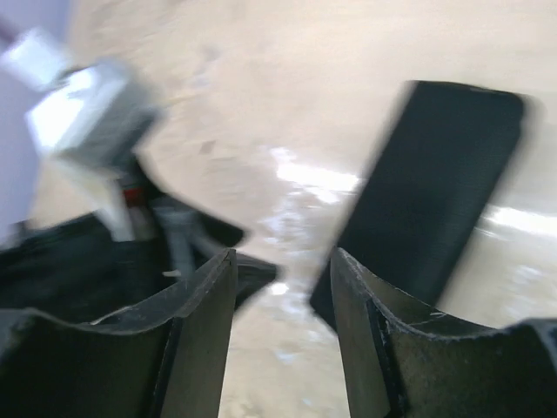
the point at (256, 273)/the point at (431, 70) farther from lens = point at (431, 70)
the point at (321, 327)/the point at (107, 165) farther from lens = point at (321, 327)
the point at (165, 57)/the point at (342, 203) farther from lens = point at (165, 57)
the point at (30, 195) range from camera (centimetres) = 62
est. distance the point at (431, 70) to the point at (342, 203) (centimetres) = 14
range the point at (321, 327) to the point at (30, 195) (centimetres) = 60
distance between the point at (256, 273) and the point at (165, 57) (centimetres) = 38
